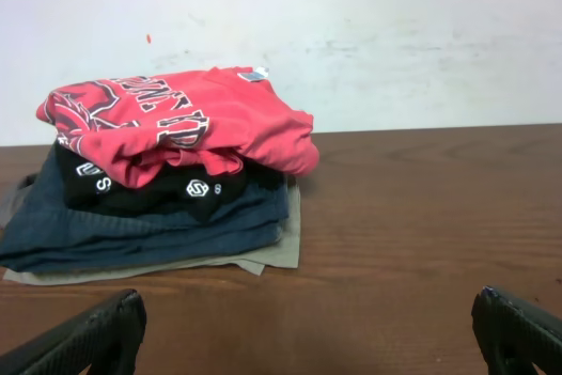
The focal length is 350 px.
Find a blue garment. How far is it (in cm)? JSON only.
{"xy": [57, 237], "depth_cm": 28.4}
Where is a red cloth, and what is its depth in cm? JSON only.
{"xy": [197, 116], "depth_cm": 31.2}
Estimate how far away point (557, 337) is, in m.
0.068
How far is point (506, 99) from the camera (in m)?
0.607
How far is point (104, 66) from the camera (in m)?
0.540
